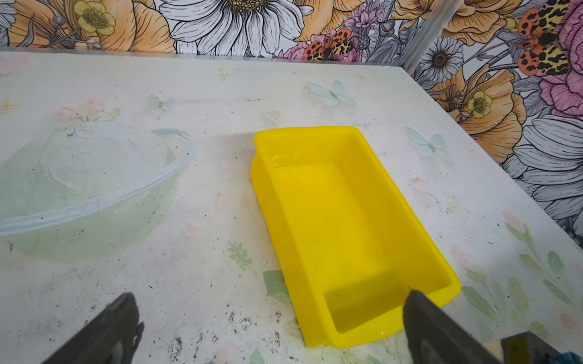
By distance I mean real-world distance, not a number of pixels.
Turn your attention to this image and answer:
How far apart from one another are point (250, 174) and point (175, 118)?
15.3cm

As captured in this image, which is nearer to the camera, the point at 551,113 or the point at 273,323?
the point at 273,323

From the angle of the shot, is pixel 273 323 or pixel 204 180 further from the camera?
pixel 204 180

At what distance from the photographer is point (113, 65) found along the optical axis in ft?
1.433

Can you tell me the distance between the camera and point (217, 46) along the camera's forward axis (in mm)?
558

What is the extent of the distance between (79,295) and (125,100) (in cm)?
27.5

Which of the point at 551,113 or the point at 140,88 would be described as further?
the point at 551,113

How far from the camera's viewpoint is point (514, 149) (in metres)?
0.670

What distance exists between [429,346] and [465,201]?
0.527 metres

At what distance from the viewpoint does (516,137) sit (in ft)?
2.168

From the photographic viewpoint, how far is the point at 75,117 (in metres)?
0.358

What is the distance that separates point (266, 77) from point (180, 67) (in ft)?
0.568

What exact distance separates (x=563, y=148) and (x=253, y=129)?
2.141ft

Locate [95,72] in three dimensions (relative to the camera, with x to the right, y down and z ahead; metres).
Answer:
(-0.326, -0.171, 0.415)

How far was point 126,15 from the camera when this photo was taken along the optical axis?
445 millimetres

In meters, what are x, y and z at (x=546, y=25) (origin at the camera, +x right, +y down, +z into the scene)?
(0.529, -0.307, 0.574)

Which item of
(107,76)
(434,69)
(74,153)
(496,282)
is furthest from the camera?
(434,69)

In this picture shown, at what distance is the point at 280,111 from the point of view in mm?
511

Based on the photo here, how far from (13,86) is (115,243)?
0.940 feet

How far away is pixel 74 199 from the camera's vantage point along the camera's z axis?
11.85 inches

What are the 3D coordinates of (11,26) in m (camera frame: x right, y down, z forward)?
(-0.459, -0.238, 0.392)

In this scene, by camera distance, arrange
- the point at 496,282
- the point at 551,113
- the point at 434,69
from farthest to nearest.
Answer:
the point at 434,69
the point at 551,113
the point at 496,282

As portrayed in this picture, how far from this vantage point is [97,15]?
1.397ft
